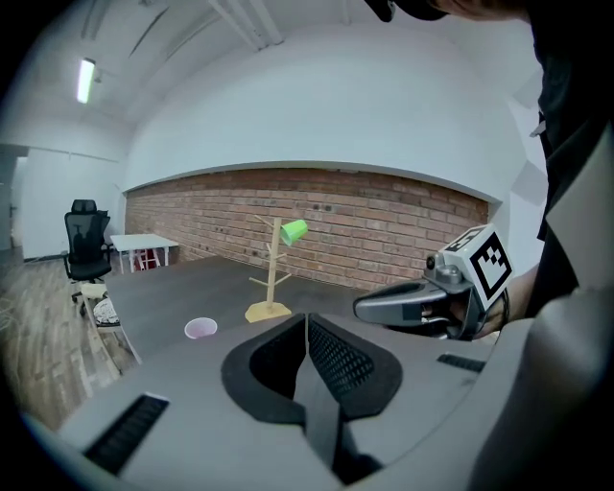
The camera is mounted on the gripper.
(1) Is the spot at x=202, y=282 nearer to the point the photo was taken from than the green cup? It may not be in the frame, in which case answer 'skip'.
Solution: No.
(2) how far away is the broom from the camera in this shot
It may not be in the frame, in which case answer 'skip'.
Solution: skip
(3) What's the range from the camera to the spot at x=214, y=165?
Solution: 88.9 cm.
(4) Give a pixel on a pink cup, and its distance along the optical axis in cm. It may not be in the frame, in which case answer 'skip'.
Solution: x=200, y=327, 27.8 cm
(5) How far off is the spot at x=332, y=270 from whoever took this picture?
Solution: 85.7 cm.
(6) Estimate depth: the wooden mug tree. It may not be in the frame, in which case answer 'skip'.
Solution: 45.0 cm.
